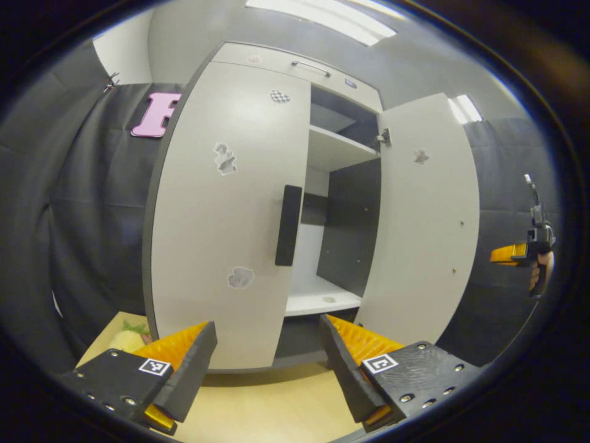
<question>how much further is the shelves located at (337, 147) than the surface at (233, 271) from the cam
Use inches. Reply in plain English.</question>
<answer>6.1 inches.</answer>
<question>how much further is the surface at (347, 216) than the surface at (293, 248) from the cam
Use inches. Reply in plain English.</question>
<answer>11.3 inches.</answer>
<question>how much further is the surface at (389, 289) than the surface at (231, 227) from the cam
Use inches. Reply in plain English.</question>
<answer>3.8 inches.</answer>
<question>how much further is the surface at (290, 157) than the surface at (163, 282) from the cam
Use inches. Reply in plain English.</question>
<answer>3.4 inches.</answer>
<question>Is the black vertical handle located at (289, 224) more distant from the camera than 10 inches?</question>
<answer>Yes</answer>
